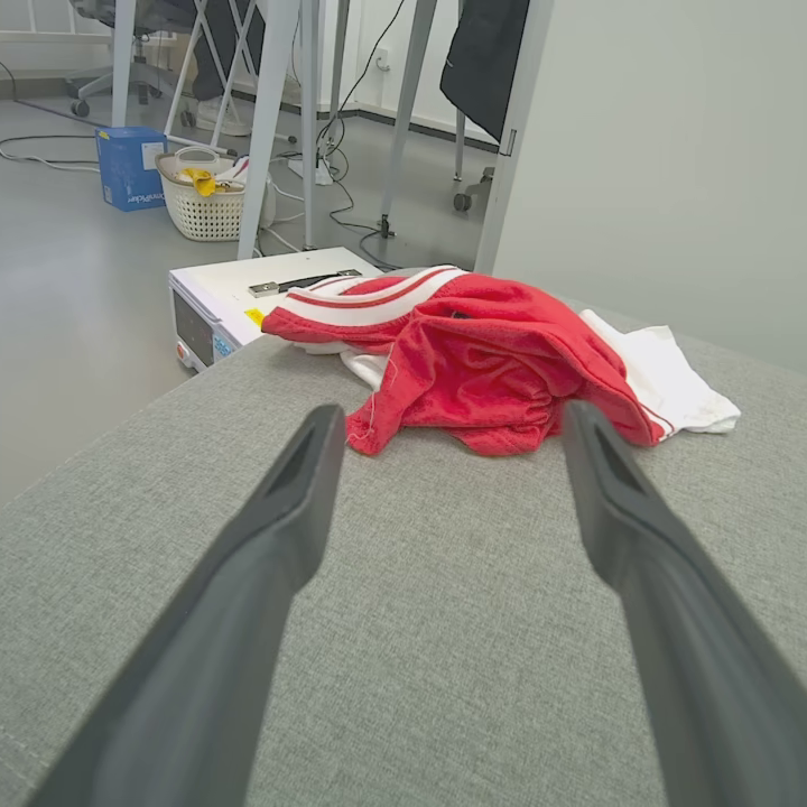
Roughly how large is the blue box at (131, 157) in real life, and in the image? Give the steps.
Actual span: about 18.9 cm
Edges: (131, 127), (131, 210)
Apparent span = 210 - 127 = 83 px
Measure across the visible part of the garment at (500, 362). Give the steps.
Actual span: about 9.3 cm
Edges: (500, 279), (500, 454)
Apparent span = 454 - 279 = 175 px
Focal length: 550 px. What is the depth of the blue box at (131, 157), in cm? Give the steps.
Depth = focal length * actual span / apparent span = 550 * 18.9 / 83 = 125.2 cm
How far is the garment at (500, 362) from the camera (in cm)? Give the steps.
Depth = focal length * actual span / apparent span = 550 * 9.3 / 175 = 29.2 cm
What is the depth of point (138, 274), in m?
1.15
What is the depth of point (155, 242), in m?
1.27
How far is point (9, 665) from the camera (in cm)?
17.9
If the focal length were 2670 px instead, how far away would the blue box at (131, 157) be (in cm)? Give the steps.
Depth = focal length * actual span / apparent span = 2670 * 18.9 / 83 = 608.0 cm
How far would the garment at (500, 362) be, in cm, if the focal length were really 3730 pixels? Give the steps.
Depth = focal length * actual span / apparent span = 3730 * 9.3 / 175 = 198.2 cm
